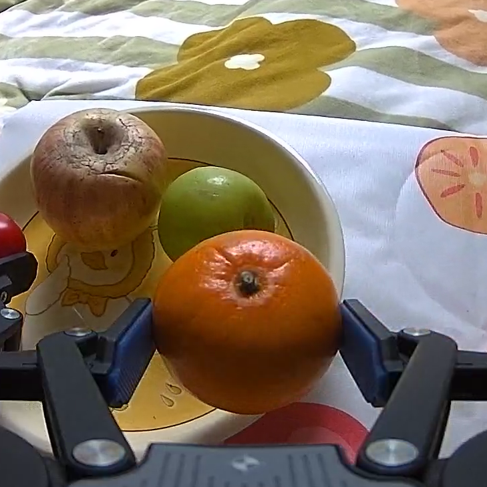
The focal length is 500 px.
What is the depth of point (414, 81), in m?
0.616
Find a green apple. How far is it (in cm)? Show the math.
Position in the image: (212, 200)
Endpoints: (158, 221), (262, 191)
Span in the image = sqrt((262 - 158)^2 + (221 - 191)^2) = 108 px
Actual span ≈ 5.0 cm
Distance from the camera = focal length * actual span / span in the image = 500 * 5.0 / 108 = 23.1 cm
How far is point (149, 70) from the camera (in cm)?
69.9
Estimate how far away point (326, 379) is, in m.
0.215
